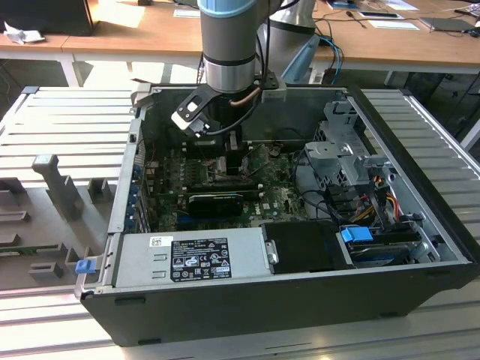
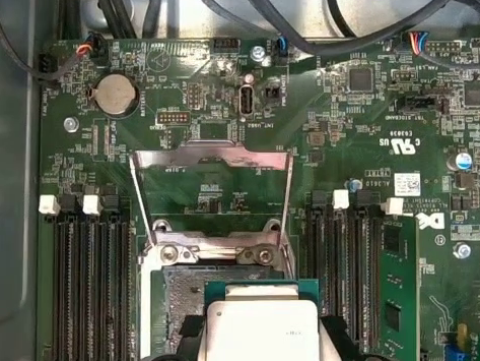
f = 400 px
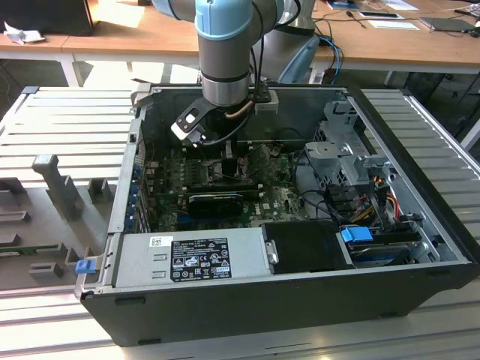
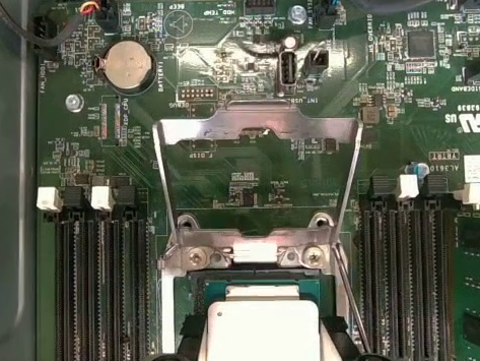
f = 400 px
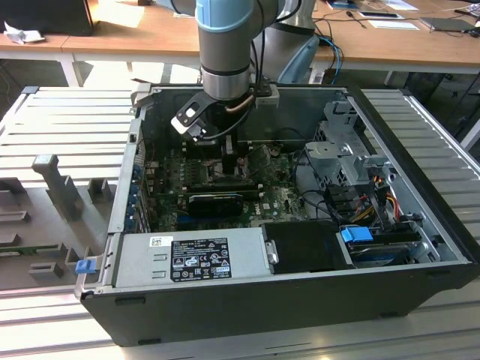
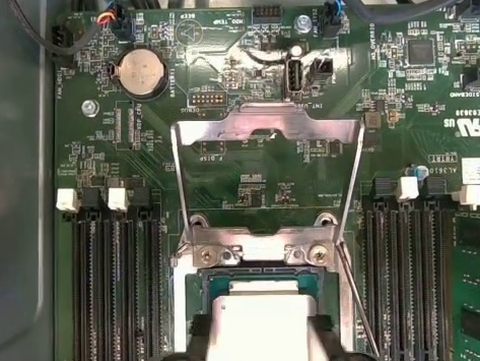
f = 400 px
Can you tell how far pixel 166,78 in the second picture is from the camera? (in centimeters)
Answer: About 20.3 cm
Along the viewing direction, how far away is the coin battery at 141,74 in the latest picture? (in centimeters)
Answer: About 17.1 cm
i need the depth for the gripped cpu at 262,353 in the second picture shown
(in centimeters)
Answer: About 15.2 cm
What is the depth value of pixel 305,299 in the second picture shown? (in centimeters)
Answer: About 15.6 cm
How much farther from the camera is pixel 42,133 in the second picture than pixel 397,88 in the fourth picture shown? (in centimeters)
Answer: 3.5 cm
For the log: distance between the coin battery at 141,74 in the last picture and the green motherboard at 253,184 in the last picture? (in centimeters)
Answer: About 6.7 cm
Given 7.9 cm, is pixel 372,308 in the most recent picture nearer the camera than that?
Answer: No
